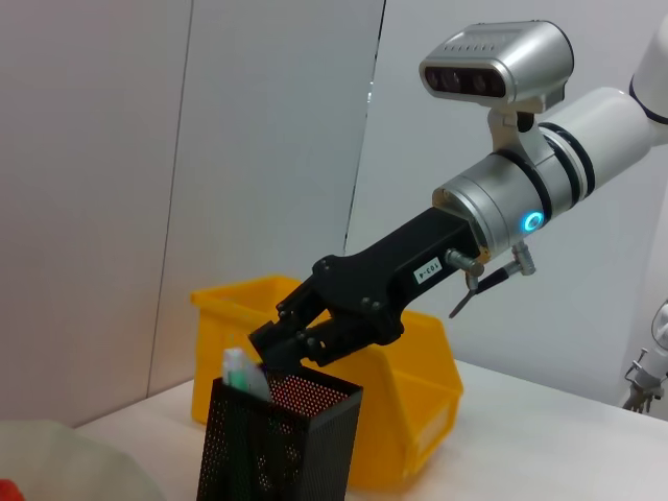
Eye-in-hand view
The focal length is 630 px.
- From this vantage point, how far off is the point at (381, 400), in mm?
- 476 millimeters
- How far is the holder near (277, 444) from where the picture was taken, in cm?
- 37.0 centimeters
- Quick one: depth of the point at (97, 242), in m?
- 0.510 meters
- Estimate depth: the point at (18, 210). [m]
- 0.439 meters
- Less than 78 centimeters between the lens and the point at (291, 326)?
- Yes
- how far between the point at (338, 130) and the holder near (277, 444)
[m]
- 0.561 meters
